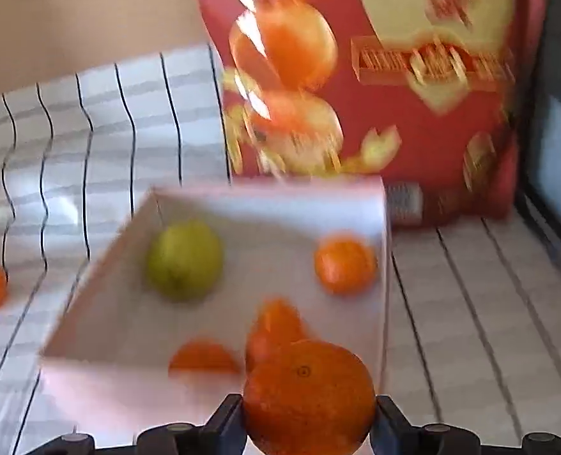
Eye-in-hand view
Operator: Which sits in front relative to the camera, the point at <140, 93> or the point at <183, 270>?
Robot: The point at <183, 270>
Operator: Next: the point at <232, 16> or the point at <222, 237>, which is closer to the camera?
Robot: The point at <232, 16>
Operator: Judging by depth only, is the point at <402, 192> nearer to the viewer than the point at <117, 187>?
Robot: Yes
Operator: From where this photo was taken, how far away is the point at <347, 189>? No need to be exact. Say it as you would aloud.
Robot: Thirty-six centimetres
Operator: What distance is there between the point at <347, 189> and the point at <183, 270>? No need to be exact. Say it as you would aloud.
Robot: Fourteen centimetres
